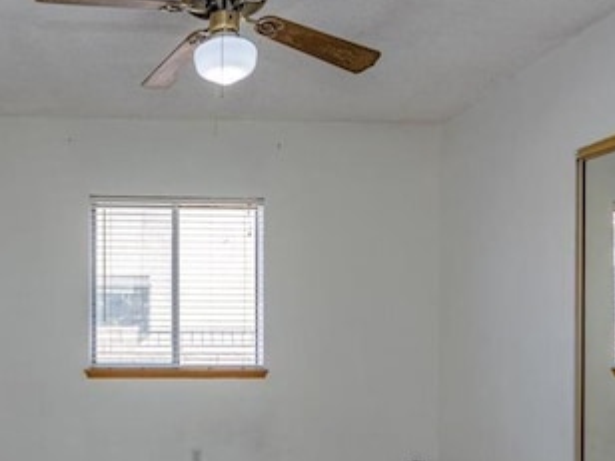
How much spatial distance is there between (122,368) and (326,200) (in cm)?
174

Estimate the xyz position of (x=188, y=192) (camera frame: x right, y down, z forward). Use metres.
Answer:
(-0.79, -0.25, 4.63)

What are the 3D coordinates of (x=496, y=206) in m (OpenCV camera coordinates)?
(1.06, -0.13, 4.17)

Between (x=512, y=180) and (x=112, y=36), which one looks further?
(x=512, y=180)

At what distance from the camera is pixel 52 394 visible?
14.2ft

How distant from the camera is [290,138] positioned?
4785mm

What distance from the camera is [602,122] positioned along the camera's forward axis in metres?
3.25

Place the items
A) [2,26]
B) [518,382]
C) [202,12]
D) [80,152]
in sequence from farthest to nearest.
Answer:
[80,152] > [518,382] > [2,26] > [202,12]

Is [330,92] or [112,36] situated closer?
[112,36]

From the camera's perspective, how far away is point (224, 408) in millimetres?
4511

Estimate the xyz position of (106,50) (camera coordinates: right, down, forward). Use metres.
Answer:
(-0.96, -0.85, 3.34)

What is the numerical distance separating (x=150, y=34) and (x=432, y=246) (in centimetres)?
254

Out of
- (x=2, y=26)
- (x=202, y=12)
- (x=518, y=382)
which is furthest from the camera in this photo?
(x=518, y=382)

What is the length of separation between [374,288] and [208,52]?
2.92 m

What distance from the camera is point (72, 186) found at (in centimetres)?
450

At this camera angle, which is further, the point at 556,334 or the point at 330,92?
the point at 330,92

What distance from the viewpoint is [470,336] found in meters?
4.42

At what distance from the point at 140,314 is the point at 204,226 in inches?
28.3

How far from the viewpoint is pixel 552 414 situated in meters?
3.49

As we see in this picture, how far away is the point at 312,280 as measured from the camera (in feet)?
15.5

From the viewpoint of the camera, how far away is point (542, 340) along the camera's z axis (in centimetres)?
361

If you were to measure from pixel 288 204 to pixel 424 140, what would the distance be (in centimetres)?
104

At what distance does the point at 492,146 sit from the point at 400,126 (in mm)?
843
